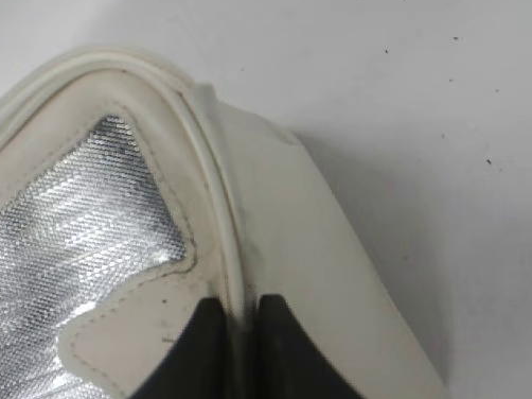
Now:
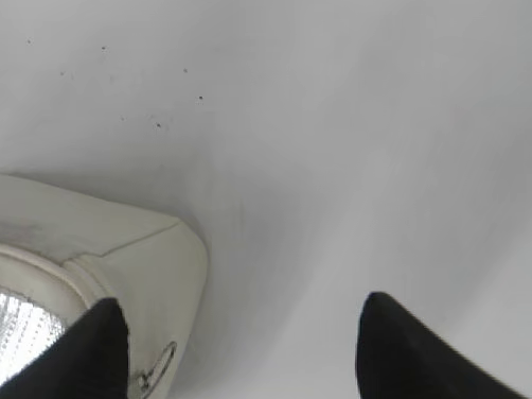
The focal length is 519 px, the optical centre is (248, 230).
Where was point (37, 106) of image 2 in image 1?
[333, 69]
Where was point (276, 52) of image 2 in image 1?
out of view
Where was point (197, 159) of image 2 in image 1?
[530, 215]
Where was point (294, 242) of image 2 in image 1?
out of view
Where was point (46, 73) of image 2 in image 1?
[362, 31]
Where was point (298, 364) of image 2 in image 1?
out of view
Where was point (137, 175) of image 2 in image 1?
[434, 203]
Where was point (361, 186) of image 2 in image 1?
out of view
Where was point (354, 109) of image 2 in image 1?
out of view
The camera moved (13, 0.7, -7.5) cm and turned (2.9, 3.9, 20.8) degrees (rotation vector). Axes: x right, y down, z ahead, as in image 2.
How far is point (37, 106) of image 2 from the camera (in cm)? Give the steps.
Same point in image 1: (333, 69)
Lens distortion: small
With the camera's turn undone = (333, 69) rotated by (-2.9, -3.9, -20.8) degrees = (240, 85)
Disparity in x = 240 − 37 = 203 px
Pixels from centre = 240 − 248 = -8 px
Depth = (focal length × move right − pixels from centre × move ahead) ÷ disparity = (519 × 13 − (-8) × (-7.5)) ÷ 203 = (6747 − 60) ÷ 203 = 6687 ÷ 203 = 32.9 cm
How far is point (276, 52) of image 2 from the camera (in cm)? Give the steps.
Same point in image 1: out of view, so can't triangulate
Estimated depth ≈ 29.9 cm
